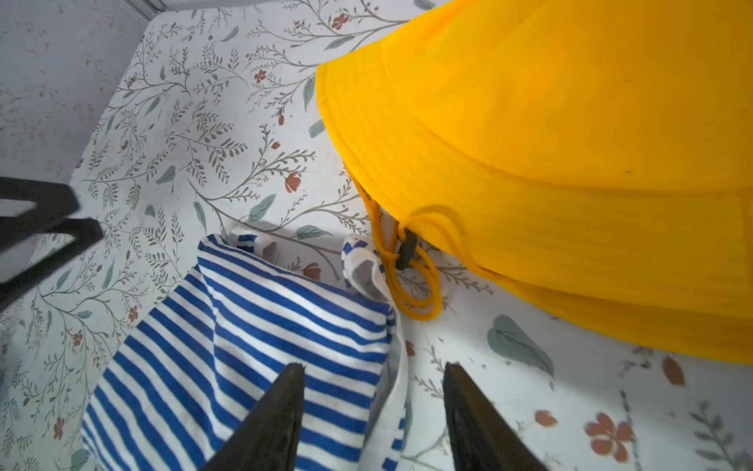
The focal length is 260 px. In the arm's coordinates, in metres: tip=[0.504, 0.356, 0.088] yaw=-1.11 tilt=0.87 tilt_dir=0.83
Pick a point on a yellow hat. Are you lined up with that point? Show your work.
Yellow hat: pixel (550, 142)
Spot straight below the gripper: (410, 361)
Gap right in the picture ≈ 0.080 m
Gap up in the picture ≈ 0.098 m
Picture right, in the arm's axes = (cos(yaw), sin(yaw)) = (cos(-1.11), sin(-1.11)) = (0.445, -0.896)
Picture up, in the arm's axes = (-sin(yaw), cos(yaw)) = (0.896, 0.445)
Move = gap right · picture right + gap up · picture up = 0.080 · (0.445, -0.896) + 0.098 · (0.896, 0.445) = (0.123, -0.028) m
Goal = tip + move = (0.504, 0.356) + (0.123, -0.028) = (0.627, 0.328) m
Distance to move = √(0.123² + (-0.028)²) = 0.126 m
Lined up (within 0.02 m)? 0.126 ≥ 0.02, so no
